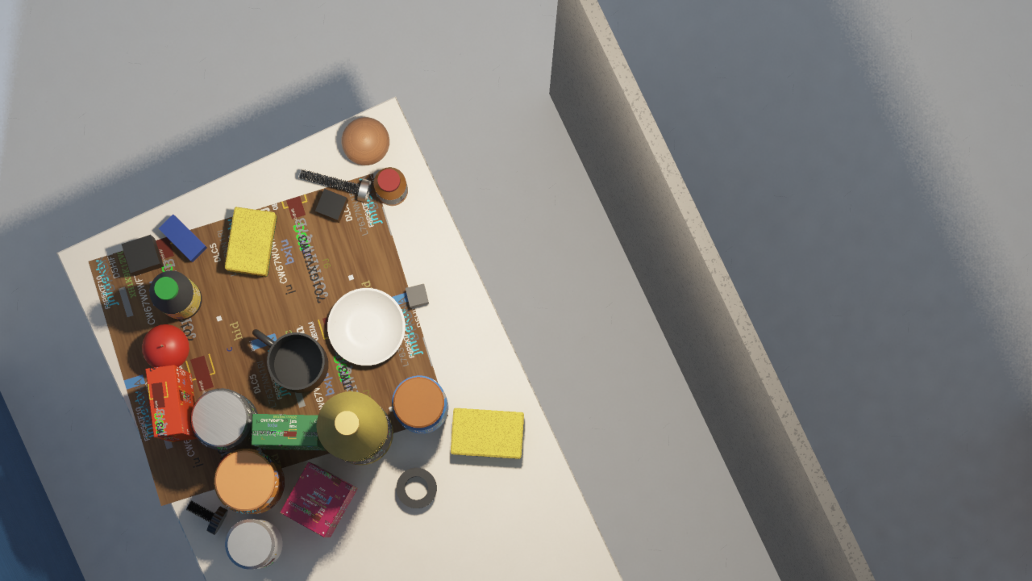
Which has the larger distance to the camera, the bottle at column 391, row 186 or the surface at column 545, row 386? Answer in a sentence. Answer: Out of the bottle at column 391, row 186 and the surface at column 545, row 386, the one further from the camera is the surface at column 545, row 386.
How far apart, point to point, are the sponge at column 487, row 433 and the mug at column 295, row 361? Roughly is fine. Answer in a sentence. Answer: Measured in 3D, the distance from the sponge at column 487, row 433 to the mug at column 295, row 361 is 28 centimetres.
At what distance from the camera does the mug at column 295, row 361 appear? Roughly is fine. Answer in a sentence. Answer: Relative to the camera, the mug at column 295, row 361 sits at a depth of 343 centimetres.
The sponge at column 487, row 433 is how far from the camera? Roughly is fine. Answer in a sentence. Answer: Relative to the camera, the sponge at column 487, row 433 sits at a depth of 339 centimetres.
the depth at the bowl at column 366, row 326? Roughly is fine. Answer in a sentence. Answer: The bowl at column 366, row 326 lies at roughly 343 centimetres from the camera.
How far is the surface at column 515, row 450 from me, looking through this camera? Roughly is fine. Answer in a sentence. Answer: The surface at column 515, row 450 is at a depth of 339 centimetres.
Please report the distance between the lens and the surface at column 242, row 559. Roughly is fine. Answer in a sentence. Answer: From the lens, the surface at column 242, row 559 is about 328 centimetres away.
